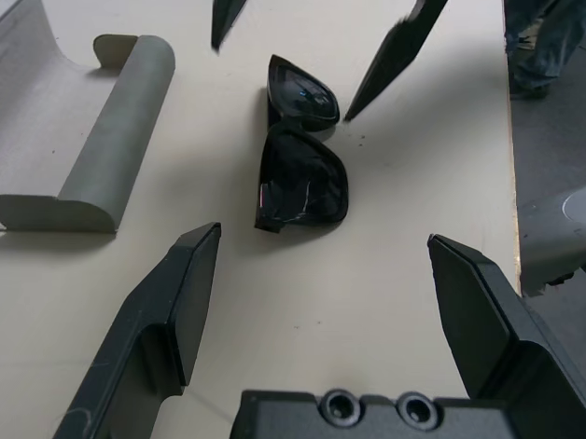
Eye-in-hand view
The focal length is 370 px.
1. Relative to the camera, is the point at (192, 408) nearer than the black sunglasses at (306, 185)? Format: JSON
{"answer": true}
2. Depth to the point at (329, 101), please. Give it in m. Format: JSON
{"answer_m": 0.290}
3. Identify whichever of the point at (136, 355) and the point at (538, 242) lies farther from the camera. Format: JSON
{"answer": "point at (538, 242)"}
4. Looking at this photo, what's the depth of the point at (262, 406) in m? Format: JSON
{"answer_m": 0.059}
